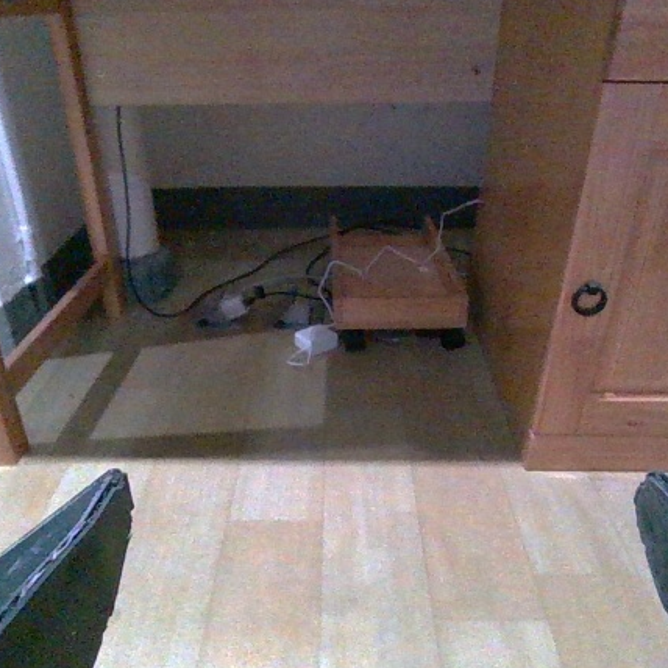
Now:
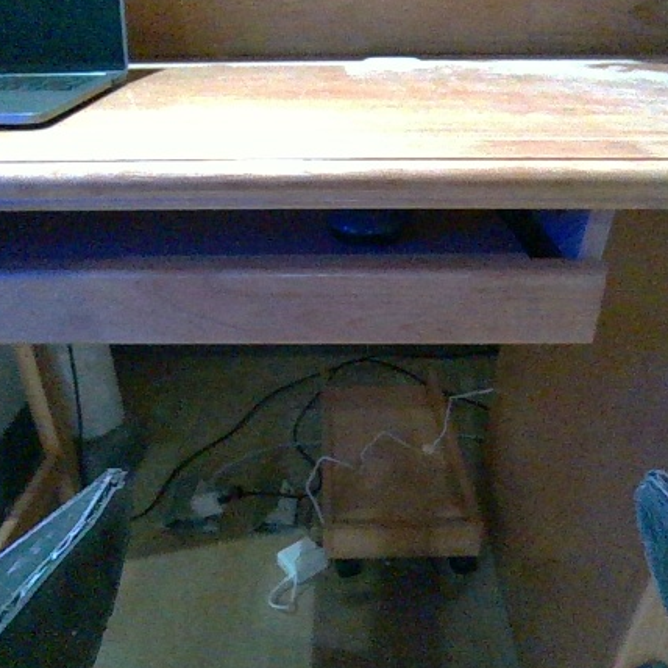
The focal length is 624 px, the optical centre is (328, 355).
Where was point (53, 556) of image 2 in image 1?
on the gripper
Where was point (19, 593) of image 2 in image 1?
on the gripper
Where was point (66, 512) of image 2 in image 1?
on the gripper
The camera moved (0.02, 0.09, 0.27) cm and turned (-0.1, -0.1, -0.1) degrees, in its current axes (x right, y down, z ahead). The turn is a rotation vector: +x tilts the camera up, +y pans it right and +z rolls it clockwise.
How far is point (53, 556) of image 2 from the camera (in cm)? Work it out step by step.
Match in image 1: it moves with the camera, so can't triangulate
Depth by eye ≈ 7.8 cm
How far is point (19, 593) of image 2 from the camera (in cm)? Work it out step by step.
Match in image 1: it moves with the camera, so can't triangulate
Depth by eye ≈ 7.1 cm
